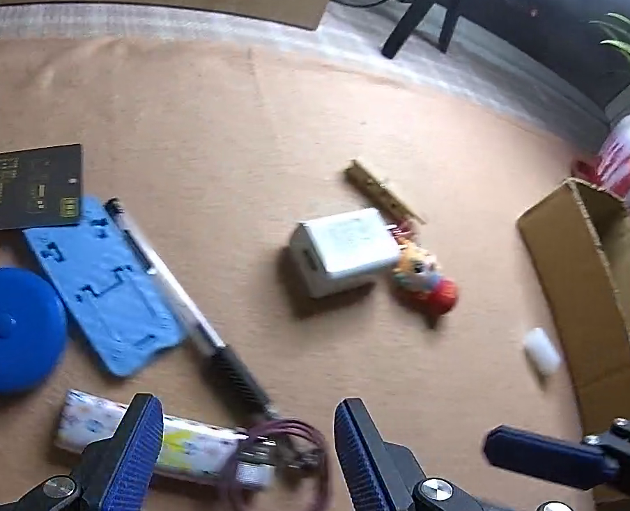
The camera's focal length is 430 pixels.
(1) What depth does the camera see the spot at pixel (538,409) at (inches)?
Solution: It's roughly 10.0 inches from the lens.
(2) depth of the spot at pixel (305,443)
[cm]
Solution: Maybe 17.2 centimetres.
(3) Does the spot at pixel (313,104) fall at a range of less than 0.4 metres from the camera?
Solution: Yes.
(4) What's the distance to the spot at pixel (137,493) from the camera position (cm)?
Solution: I'd estimate 8.3 centimetres.
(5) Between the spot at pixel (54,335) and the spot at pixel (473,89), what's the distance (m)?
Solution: Just about 0.496 metres.
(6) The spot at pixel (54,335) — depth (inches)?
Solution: It's 5.2 inches away.
